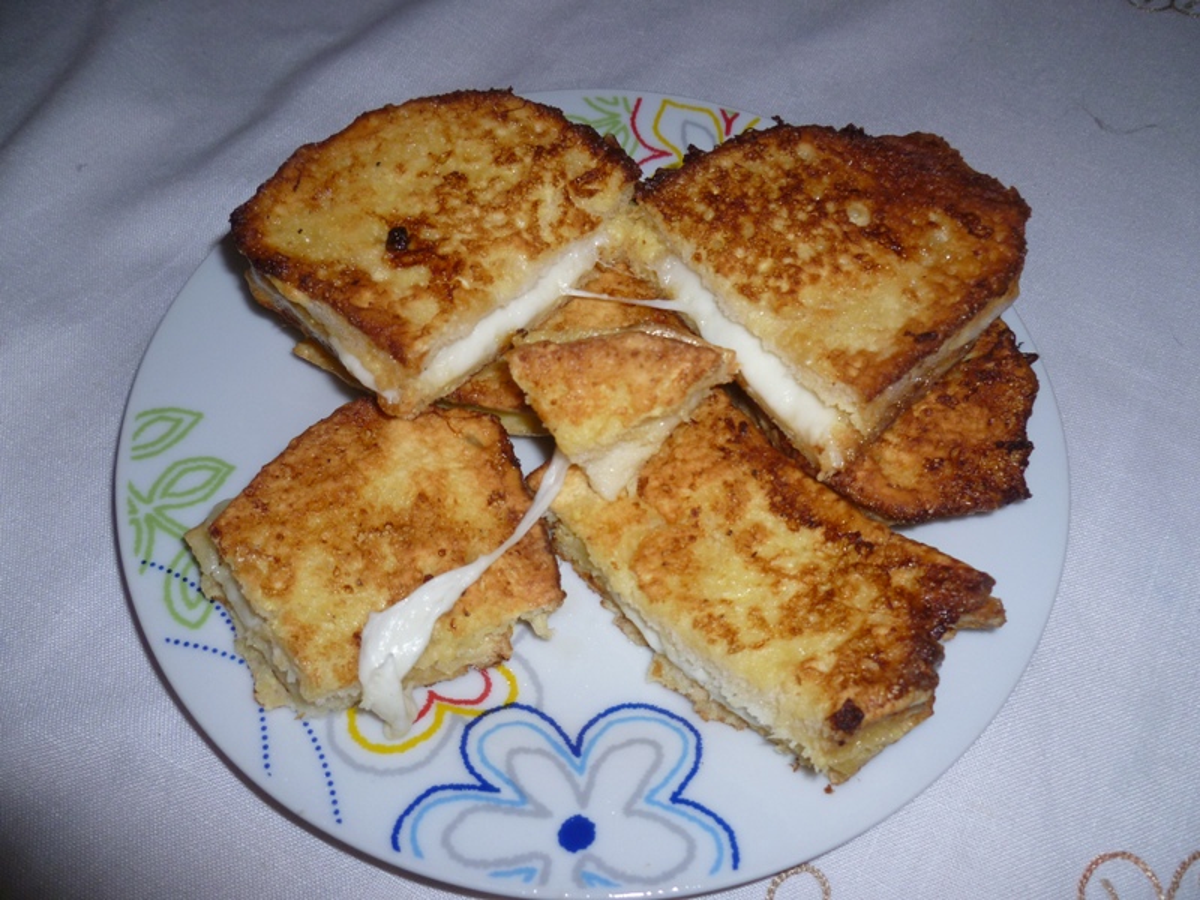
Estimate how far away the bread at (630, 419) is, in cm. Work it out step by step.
Edges: (729, 351), (594, 491)
Real size ≈ 4.5 cm
Apparent size = √((729 - 594)² + (491 - 351)²) = 194 px
Focal length ≈ 970 px
Depth = focal length · real size / apparent size = 970 · 4.5 / 194 = 22.5 cm
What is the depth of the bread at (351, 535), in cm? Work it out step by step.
Edges: (207, 593), (520, 468)
Real size ≈ 8.2 cm
Apparent size = √((520 - 207)² + (593 - 468)²) = 337 px
Depth = focal length · real size / apparent size = 970 · 8.2 / 337 = 23.6 cm
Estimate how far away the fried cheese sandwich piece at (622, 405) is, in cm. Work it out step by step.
Edges: (730, 352), (594, 490)
Real size ≈ 4.5 cm
Apparent size = √((730 - 594)² + (490 - 352)²) = 194 px
Depth = focal length · real size / apparent size = 970 · 4.5 / 194 = 22.5 cm
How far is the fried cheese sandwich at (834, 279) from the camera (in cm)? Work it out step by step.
Edges: (685, 156), (919, 388)
Real size ≈ 8.5 cm
Apparent size = √((919 - 685)² + (388 - 156)²) = 330 px
Depth = focal length · real size / apparent size = 970 · 8.5 / 330 = 25.0 cm
